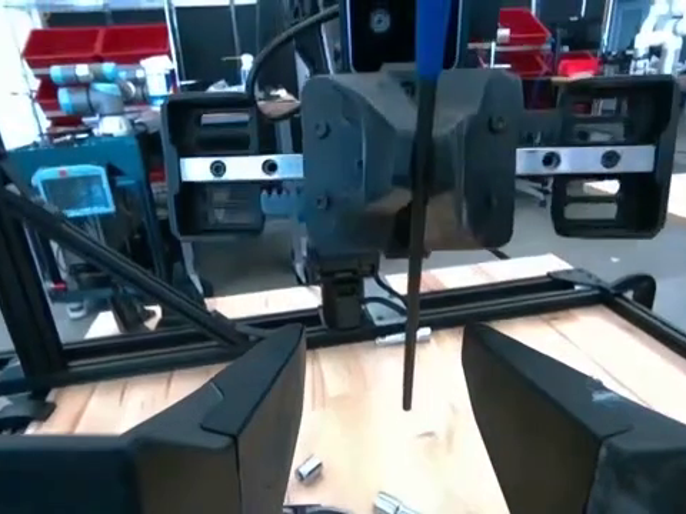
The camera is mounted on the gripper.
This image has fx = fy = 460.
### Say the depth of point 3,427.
48 cm

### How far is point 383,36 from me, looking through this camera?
18 cm

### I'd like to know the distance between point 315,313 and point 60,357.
31 cm

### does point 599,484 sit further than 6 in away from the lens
No

